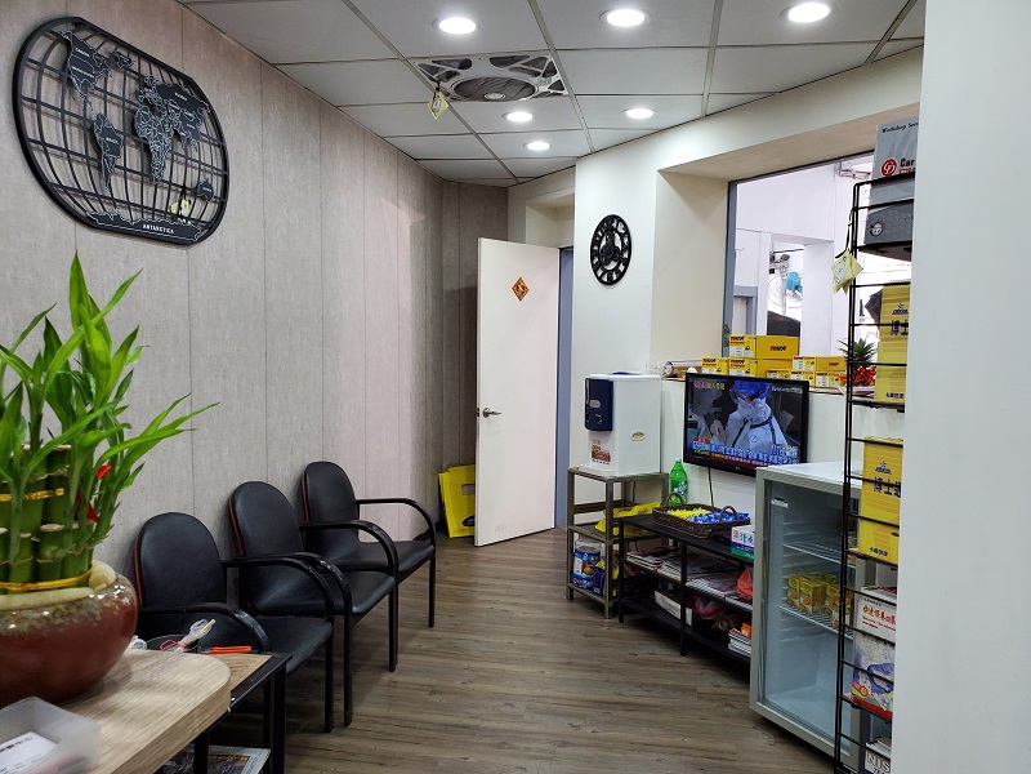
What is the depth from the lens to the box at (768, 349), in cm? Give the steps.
Opposite edges: (728, 347), (798, 347)
Actual size parallel to the image plane ≈ 36.8 cm
Apparent size = 798 - 728 = 70 px
Focal length ≈ 770 px
Distance = focal length × actual size / apparent size = 770 × 36.8 / 70 = 404.8 cm
